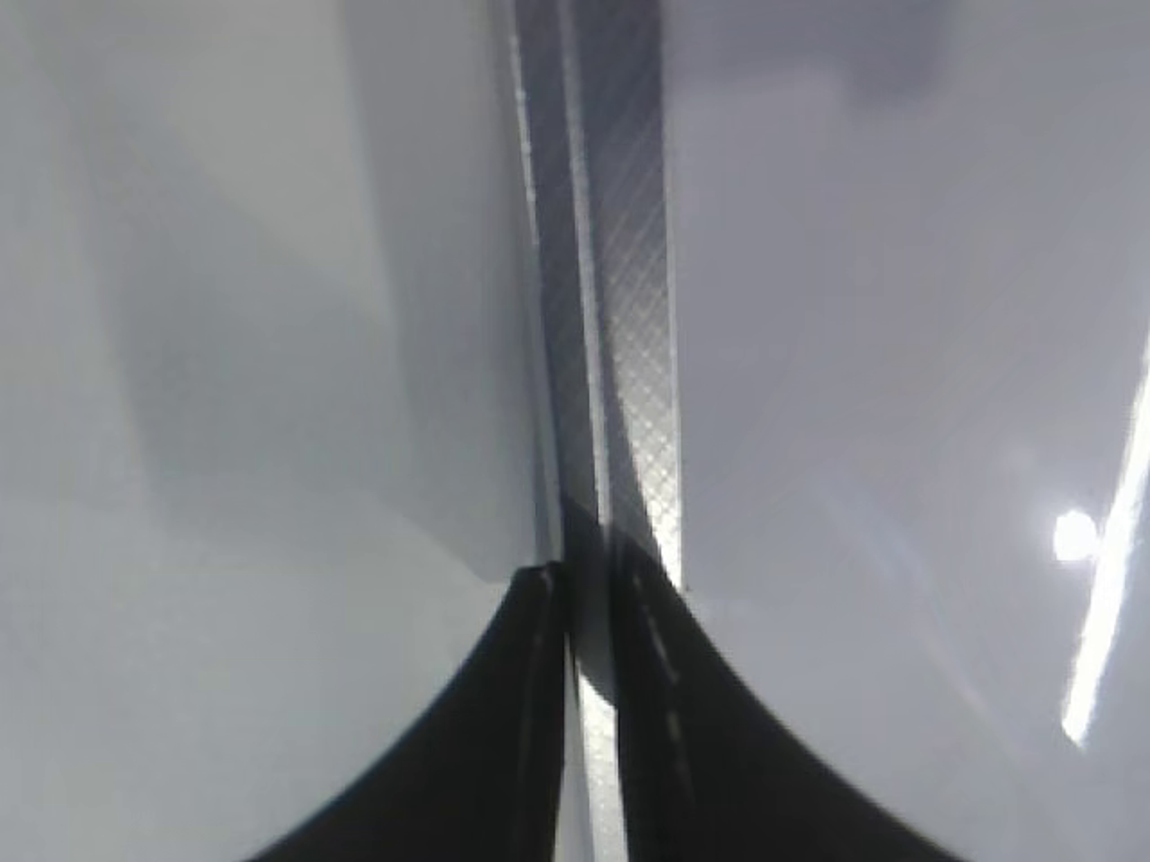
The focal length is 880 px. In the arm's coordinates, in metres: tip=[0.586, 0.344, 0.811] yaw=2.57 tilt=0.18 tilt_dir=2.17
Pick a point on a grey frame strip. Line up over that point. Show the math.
Grey frame strip: at (622, 324)
Spot straight below the gripper: (586, 614)
Gap right in the picture ≈ 0.003 m
Gap up in the picture ≈ 0.044 m
Picture right, in the arm's axes = (cos(yaw), sin(yaw)) = (cos(2.57), sin(2.57)) = (-0.841, 0.541)
Picture up, in the arm's axes = (-sin(yaw), cos(yaw)) = (-0.541, -0.841)
Move = gap right * picture right + gap up * picture up = 0.003 * (-0.841, 0.541) + 0.044 * (-0.541, -0.841) = (-0.026, -0.035) m
New position = tip + move = (0.586, 0.344) + (-0.026, -0.035) = (0.560, 0.309) m
Length of the move = sqrt((-0.026)^2 + (-0.035)^2) = 0.044 m
Lined up to begin with (within 0.02 m)? 0.044 >= 0.02, so no
